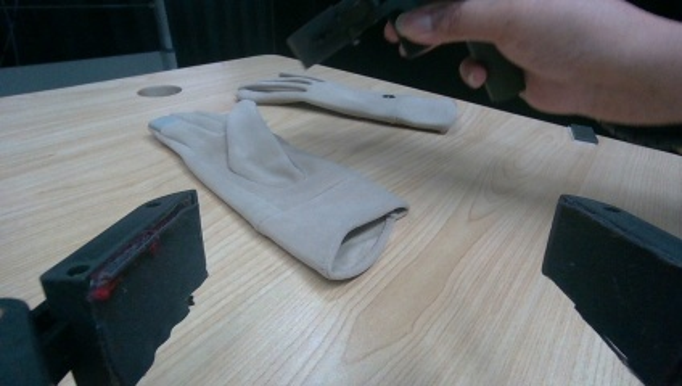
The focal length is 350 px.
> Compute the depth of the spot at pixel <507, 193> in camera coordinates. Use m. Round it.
About 0.25 m
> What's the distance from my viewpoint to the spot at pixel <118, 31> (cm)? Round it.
About 117 cm
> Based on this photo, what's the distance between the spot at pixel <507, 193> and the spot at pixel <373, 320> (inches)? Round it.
About 6 in
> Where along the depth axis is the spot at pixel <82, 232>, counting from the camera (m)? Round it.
About 0.20 m
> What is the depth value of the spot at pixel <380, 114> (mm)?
About 359 mm
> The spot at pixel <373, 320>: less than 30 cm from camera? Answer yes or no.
Yes
